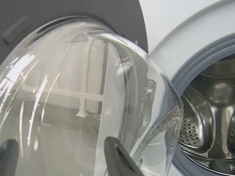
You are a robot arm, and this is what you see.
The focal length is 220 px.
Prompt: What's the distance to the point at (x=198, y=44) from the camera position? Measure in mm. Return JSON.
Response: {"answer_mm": 426}

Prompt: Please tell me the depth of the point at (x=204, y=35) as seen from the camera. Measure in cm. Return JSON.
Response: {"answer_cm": 42.1}

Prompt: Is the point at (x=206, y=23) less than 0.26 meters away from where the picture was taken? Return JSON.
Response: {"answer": false}

